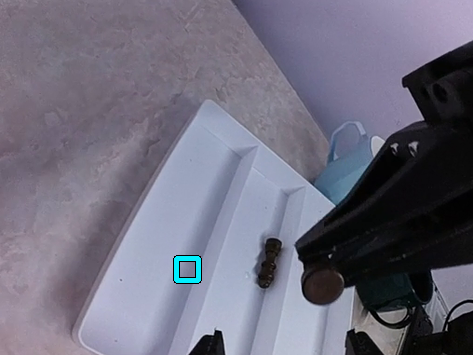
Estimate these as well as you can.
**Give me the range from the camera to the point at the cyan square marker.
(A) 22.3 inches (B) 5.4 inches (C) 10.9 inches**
(C)

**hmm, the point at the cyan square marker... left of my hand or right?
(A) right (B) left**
(B)

